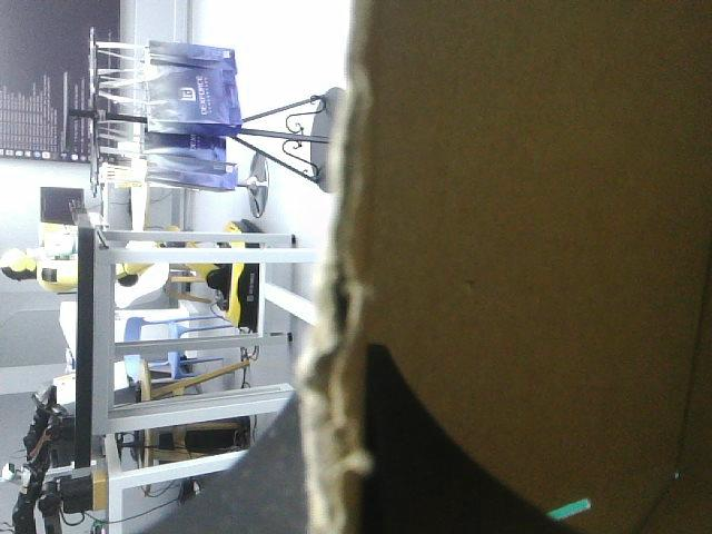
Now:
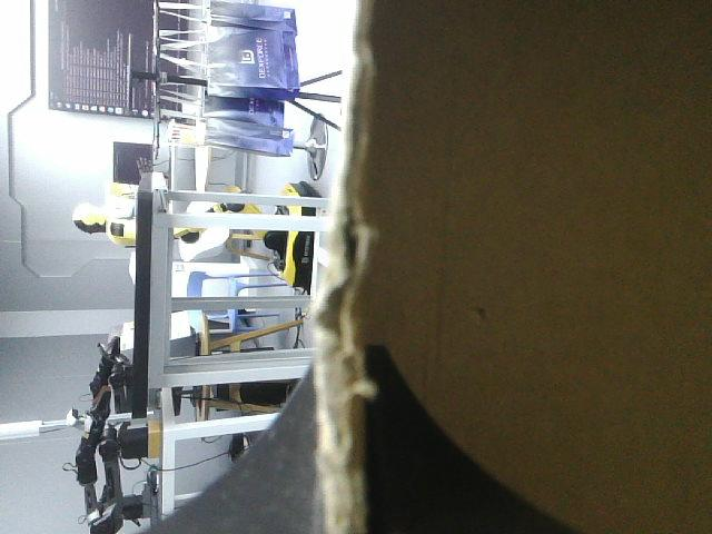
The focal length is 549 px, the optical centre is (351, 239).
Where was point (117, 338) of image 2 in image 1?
[54, 387]
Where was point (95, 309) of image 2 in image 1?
[21, 365]
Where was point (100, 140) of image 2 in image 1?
[26, 185]
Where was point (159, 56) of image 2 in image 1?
[98, 93]
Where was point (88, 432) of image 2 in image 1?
[26, 486]
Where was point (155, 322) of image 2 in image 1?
[98, 362]
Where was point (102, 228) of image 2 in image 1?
[33, 275]
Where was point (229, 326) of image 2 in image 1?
[170, 373]
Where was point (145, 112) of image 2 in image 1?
[74, 156]
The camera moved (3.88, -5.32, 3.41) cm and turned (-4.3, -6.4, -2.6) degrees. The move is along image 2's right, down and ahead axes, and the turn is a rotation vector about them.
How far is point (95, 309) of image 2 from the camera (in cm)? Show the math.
Match in image 1: (21, 365)
Lens distortion: small
Without the rotation = (21, 365) rotated by (4.3, 6.4, 2.6) degrees = (99, 304)
Shift in y = 304 - 309 = -5 px, too small to triangulate
Depth by eye ≈ 570.4 cm
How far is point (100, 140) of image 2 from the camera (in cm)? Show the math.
Match in image 1: (26, 185)
Lens distortion: small
Without the rotation = (26, 185) rotated by (4.3, 6.4, 2.6) degrees = (105, 135)
Shift in x = 105 - 100 = 5 px, too small to triangulate
Depth by eye ≈ 536.9 cm
